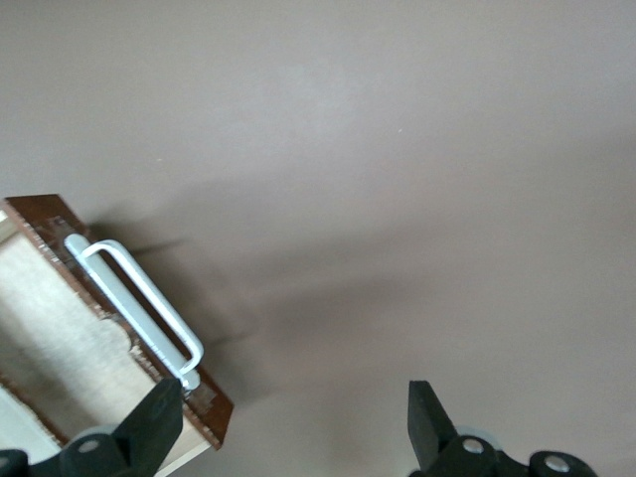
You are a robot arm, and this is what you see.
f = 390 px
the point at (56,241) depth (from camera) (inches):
15.3
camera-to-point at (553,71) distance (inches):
20.3
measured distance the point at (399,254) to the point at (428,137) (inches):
6.7
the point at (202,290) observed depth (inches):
22.8
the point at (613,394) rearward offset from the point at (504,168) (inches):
3.4
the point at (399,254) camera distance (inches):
22.5
